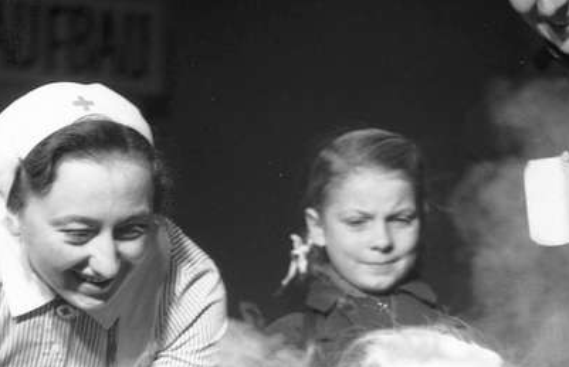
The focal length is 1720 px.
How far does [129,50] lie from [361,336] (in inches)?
25.2

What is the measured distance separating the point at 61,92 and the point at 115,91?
0.14m

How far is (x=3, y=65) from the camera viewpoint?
9.79ft

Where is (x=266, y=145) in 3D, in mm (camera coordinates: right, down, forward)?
(-32, -66, 2990)

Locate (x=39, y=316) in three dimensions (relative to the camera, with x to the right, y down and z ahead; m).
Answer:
(-0.40, 0.22, 2.80)

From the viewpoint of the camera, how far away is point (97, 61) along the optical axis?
2986 mm

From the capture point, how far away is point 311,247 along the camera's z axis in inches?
116

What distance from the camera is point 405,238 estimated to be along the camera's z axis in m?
2.92

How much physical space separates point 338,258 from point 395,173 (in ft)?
0.58

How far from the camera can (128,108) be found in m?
2.84

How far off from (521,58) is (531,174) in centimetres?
20

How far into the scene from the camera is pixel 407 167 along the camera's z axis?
296cm

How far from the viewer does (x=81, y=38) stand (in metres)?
2.99

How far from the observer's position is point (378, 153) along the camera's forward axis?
2973 mm

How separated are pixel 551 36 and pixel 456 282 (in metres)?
0.45

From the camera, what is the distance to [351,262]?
9.59 feet

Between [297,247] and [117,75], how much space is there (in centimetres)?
43

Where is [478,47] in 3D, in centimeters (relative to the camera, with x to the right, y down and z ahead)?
(34, -24, 301)
